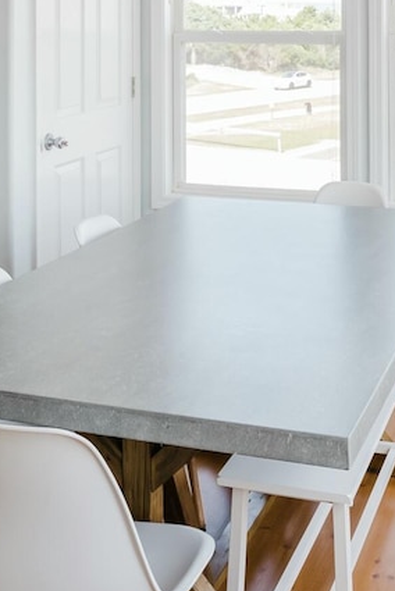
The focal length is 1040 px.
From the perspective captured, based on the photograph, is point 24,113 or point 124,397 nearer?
point 124,397

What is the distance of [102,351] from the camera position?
205 centimetres

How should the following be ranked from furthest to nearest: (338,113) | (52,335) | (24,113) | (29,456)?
(338,113) > (24,113) > (52,335) > (29,456)

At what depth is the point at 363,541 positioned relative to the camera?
9.11 ft

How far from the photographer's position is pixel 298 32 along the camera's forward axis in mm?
4786

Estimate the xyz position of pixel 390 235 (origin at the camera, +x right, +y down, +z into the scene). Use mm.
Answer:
(591, -183, 3166)

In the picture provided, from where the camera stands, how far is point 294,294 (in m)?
2.50

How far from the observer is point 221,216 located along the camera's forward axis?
3.55 meters

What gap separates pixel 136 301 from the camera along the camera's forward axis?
244 centimetres

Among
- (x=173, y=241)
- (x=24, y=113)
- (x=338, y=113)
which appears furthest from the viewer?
(x=338, y=113)

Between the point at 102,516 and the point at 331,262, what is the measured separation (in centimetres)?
140

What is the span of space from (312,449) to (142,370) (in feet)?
1.40

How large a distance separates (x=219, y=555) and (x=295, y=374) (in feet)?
3.58

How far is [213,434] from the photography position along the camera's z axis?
1687mm

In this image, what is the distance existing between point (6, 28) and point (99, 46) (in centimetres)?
72

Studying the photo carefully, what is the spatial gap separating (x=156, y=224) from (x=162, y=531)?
5.12 feet

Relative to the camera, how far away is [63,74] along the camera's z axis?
4.29m

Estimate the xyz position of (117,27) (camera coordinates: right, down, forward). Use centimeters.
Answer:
(-36, -121, 474)

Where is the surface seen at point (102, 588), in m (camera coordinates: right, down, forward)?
(-0.15, 0.46, 1.65)

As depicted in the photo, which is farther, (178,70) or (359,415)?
(178,70)

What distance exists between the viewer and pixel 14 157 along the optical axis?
401cm

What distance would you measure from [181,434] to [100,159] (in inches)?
123

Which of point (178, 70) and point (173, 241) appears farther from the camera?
point (178, 70)
